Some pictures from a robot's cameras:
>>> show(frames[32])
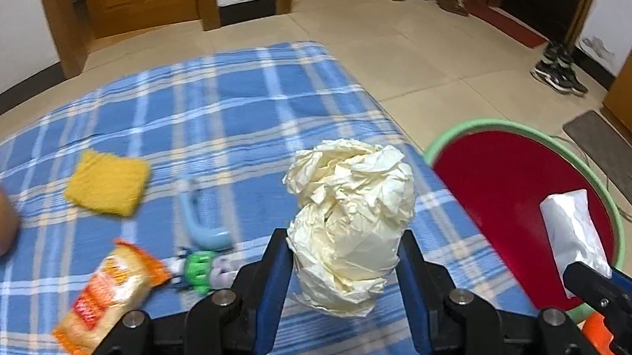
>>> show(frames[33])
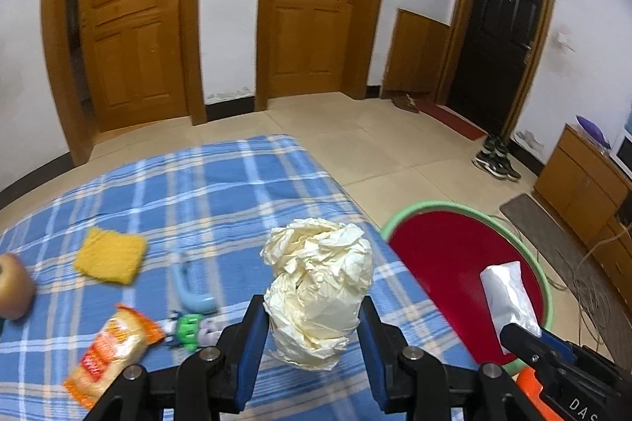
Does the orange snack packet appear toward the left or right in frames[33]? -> Left.
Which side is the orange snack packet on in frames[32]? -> Left.
